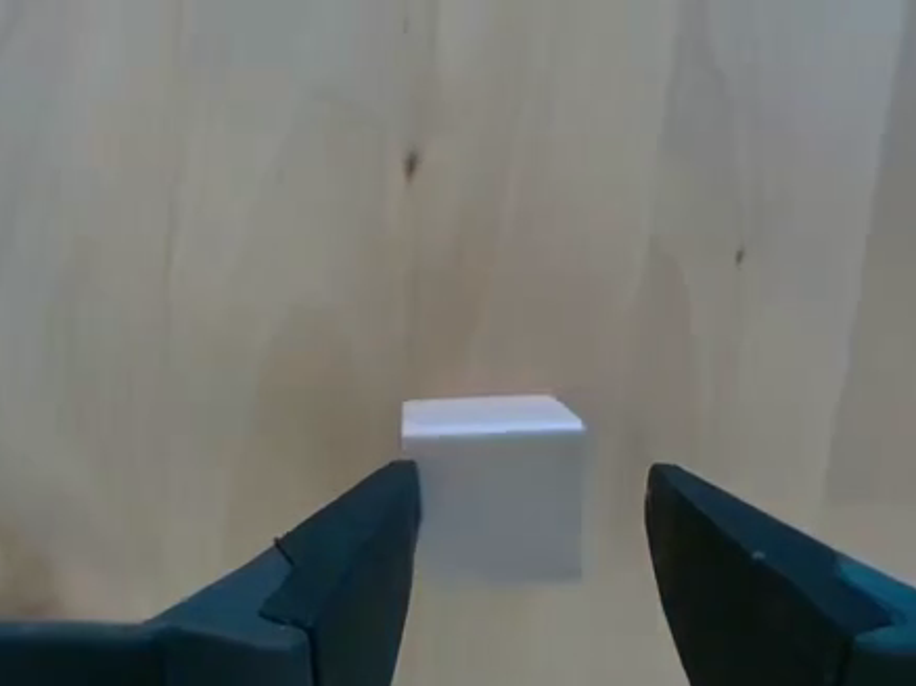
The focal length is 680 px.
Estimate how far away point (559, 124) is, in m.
0.139
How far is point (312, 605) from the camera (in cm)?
6.3
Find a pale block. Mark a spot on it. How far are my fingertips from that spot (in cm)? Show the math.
Where the fingertips would meet: pixel (525, 502), depth ≈ 11.0 cm
Pale block: pixel (494, 448), depth ≈ 12.2 cm
Ahead = object depth - fingertip depth = 12.2 - 11.0 = 1.2 cm
Right of the fingertips ≈ -0.4 cm
Down from the fingertips ≈ -0.8 cm
Total distance = sqrt(ahead^2 + right^2 + down^2) = sqrt(1.2^2 + (-0.4)^2 + (-0.8)^2) = 1.5 cm
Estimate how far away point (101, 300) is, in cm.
13.3
